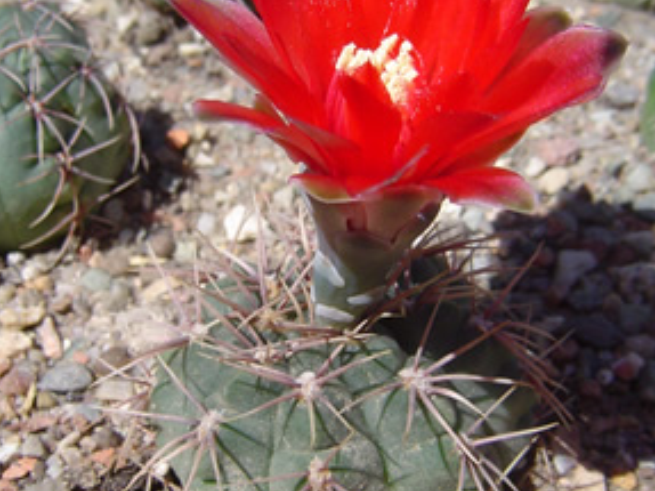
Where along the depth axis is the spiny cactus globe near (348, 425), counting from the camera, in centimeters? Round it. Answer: Approx. 20cm
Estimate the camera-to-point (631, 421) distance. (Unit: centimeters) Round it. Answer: Approx. 24cm
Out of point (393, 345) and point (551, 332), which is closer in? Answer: Point (393, 345)
